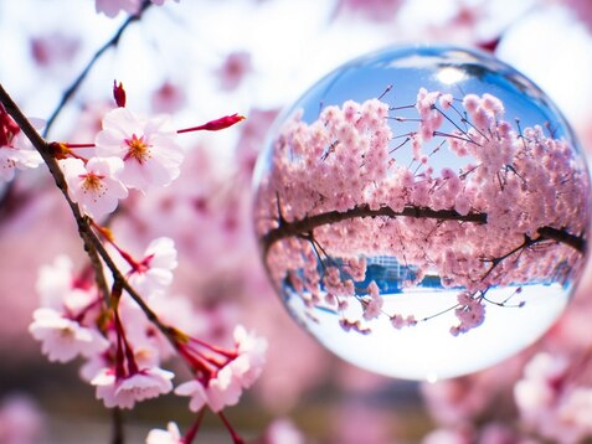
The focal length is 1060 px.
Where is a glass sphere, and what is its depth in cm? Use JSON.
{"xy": [422, 212], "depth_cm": 25.0}
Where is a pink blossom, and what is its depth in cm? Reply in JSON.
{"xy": [225, 372], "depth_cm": 26.5}
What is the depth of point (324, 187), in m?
0.26
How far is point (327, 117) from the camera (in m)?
0.26
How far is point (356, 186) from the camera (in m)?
0.25
